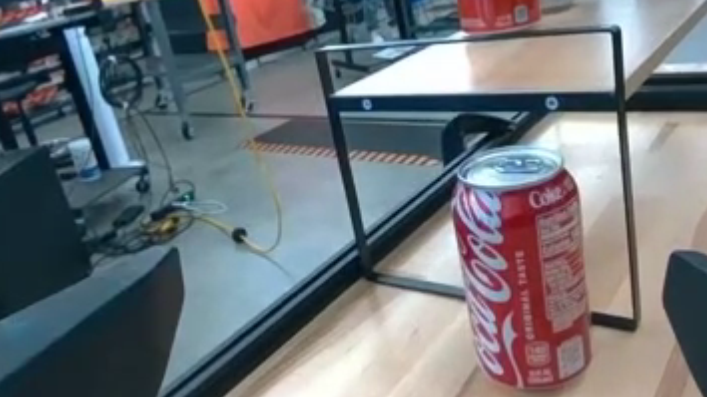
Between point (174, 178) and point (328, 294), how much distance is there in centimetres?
335.3

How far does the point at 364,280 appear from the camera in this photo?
50.5 centimetres

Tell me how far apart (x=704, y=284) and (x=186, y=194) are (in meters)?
3.417

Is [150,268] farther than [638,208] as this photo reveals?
No

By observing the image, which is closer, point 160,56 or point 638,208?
point 638,208

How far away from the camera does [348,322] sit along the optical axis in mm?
459

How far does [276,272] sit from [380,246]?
191.2 cm

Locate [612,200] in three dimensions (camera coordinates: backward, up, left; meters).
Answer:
(-0.531, -0.001, -0.214)

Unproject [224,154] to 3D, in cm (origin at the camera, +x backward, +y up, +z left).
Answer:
(-393.6, 27.1, 78.0)

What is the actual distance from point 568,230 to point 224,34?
528.9cm

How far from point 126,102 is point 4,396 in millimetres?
5352

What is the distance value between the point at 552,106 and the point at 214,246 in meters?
2.489

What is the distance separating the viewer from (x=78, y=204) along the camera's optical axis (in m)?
3.245

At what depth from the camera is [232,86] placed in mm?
5130

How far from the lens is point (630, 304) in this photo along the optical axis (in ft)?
1.319

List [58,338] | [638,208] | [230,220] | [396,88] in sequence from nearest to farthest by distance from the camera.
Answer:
[58,338] → [396,88] → [638,208] → [230,220]

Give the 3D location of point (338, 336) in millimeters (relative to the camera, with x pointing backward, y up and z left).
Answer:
(-446, -93, 10)

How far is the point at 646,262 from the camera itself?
1.449 feet

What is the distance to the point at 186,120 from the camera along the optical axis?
4.641 meters

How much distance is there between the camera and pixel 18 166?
7.794 ft

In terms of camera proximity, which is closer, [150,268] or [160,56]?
[150,268]

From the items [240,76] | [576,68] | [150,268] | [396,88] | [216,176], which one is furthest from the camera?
[240,76]

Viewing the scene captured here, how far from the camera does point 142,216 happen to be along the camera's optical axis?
10.788 ft
